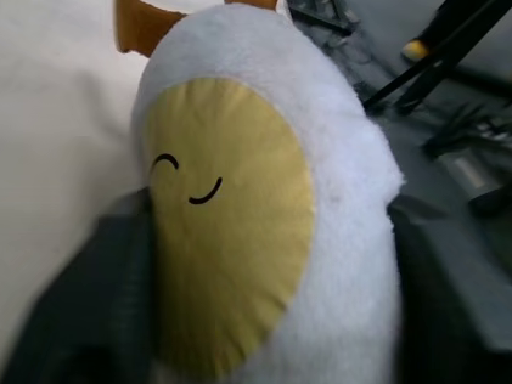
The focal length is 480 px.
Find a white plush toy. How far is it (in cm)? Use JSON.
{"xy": [273, 174], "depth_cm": 6.9}
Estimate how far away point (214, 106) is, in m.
0.078
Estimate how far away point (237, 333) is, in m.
0.066
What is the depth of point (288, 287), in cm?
6.4
